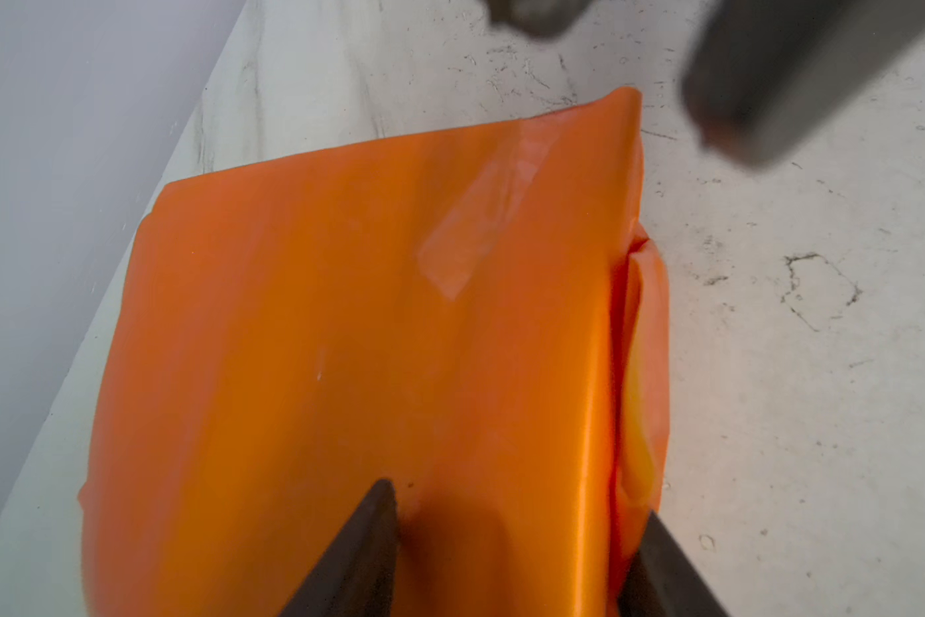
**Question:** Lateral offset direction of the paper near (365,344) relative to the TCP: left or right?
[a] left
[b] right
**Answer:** a

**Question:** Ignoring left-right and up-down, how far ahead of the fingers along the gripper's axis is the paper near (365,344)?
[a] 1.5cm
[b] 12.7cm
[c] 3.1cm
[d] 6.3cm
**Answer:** c

